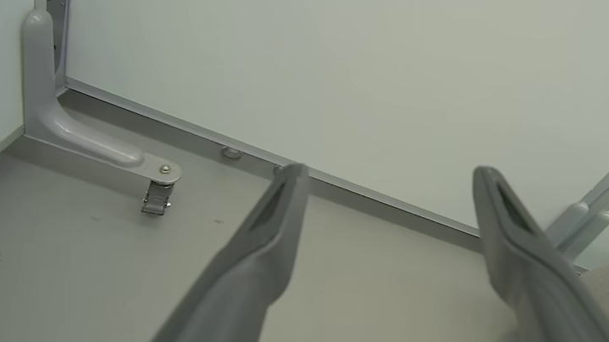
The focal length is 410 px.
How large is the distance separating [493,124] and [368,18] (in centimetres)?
29.4

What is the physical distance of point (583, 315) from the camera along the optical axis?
0.206 ft

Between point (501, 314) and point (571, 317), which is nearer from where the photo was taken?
point (571, 317)

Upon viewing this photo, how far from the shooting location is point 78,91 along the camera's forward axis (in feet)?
2.668

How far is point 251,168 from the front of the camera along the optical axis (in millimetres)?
911

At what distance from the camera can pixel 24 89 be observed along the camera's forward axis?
0.632 meters

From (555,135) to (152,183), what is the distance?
0.716m

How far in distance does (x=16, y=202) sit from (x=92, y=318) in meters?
0.233

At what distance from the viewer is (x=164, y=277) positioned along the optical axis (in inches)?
25.87

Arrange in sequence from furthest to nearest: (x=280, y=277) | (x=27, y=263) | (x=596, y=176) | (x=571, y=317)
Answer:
1. (x=596, y=176)
2. (x=27, y=263)
3. (x=280, y=277)
4. (x=571, y=317)

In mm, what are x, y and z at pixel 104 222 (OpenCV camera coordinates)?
(-310, 82, 696)

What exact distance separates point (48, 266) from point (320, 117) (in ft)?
1.538

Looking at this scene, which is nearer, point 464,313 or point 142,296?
point 142,296

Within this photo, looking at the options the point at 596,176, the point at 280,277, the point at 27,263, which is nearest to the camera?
the point at 280,277

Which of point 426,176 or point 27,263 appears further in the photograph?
point 426,176

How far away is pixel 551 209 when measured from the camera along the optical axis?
2.590 ft

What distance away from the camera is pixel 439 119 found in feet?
2.355

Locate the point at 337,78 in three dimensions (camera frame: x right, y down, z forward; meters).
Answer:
(0.058, -0.159, 0.706)

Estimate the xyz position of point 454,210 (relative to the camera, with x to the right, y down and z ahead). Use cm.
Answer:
(32.0, 8.5, 83.4)

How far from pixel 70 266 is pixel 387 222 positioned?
600mm

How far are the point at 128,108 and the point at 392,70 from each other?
0.488m

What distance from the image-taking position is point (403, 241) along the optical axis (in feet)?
2.921

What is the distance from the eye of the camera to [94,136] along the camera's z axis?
27.07 inches
